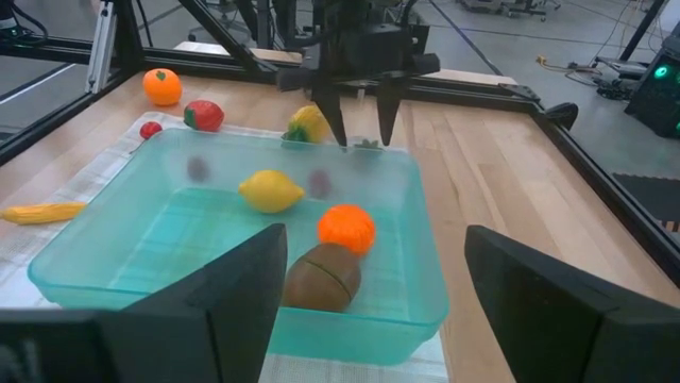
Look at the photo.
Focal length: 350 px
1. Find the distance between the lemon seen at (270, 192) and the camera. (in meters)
0.33 m.
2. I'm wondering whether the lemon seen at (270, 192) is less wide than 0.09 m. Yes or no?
Yes.
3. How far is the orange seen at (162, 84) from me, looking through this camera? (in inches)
19 in.
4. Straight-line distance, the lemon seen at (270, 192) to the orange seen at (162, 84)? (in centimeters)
29 cm.
